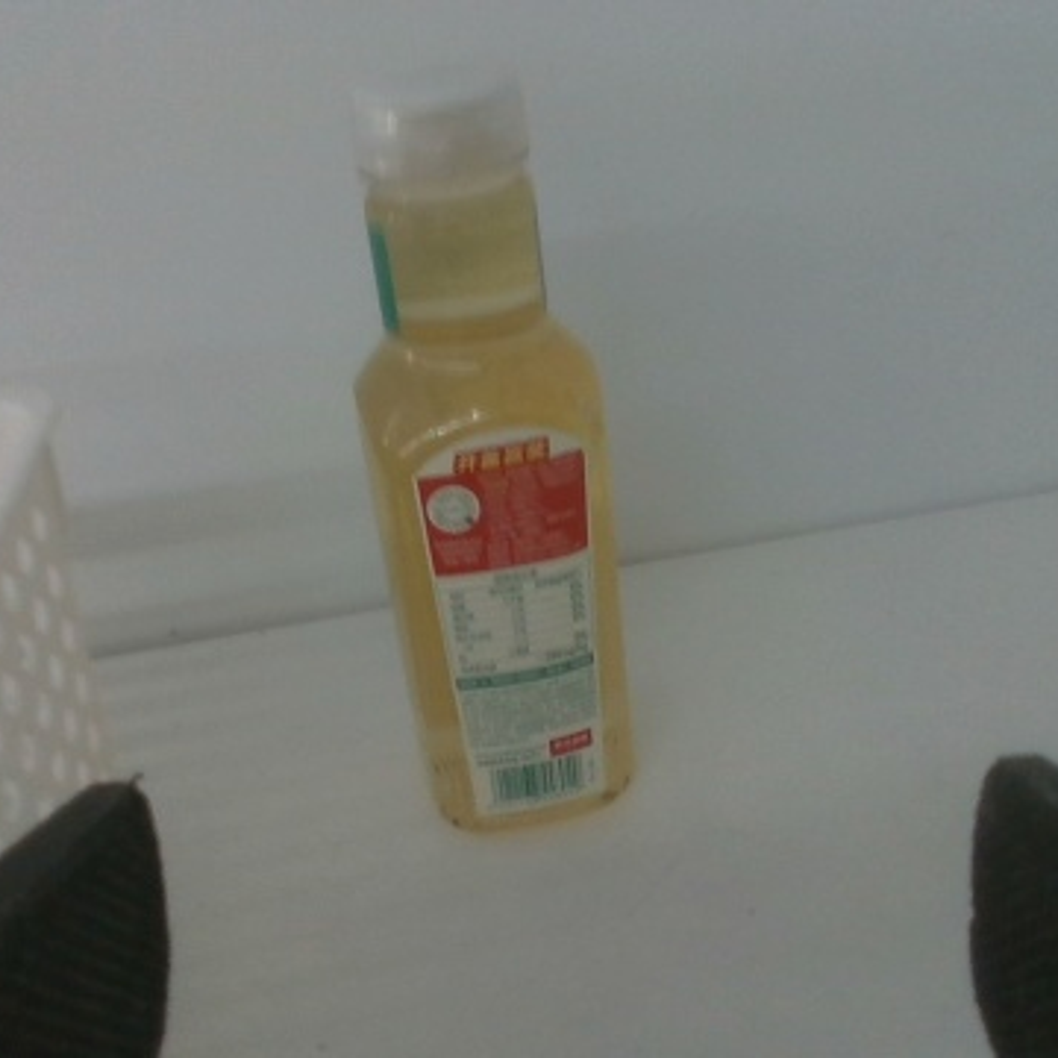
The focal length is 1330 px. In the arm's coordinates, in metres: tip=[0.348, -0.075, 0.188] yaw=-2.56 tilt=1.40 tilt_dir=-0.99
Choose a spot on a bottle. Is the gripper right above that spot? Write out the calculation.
Bottle: at (477, 380)
Where the gripper would land: below the image
Offset right in the image ≈ -0.015 m
Offset up in the image ≈ 0.198 m
Image right, in the arm's axes = (cos(yaw), sin(yaw)) = (cos(-2.56), sin(-2.56)) = (-0.836, -0.549)
Image up, in the arm's axes = (-sin(yaw), cos(yaw)) = (0.549, -0.836)
Move = offset right * image right + offset up * image up = -0.015 * (-0.836, -0.549) + 0.198 * (0.549, -0.836) = (0.121, -0.157) m
Goal = tip + move = (0.348, -0.075) + (0.121, -0.157) = (0.469, -0.232) m
Distance to move = sqrt(0.121^2 + (-0.157)^2) = 0.198 m
Lined up (within 0.02 m)? 0.198 >= 0.02, so no
